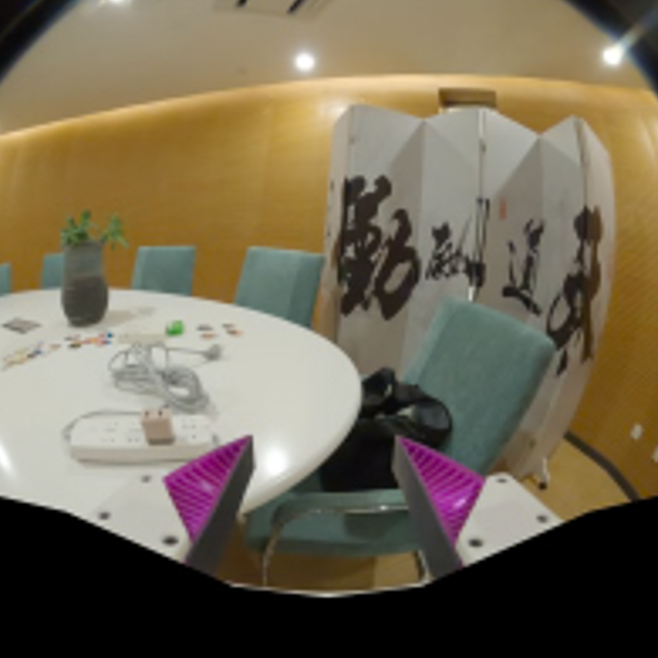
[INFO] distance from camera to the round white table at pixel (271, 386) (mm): 574
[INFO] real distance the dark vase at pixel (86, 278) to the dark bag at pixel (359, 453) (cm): 97.2
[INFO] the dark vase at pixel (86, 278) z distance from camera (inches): 27.4
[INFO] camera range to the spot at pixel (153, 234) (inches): 103.6
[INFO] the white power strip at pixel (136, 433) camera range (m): 0.323
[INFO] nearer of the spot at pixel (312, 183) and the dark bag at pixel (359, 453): dark bag at pixel (359, 453)
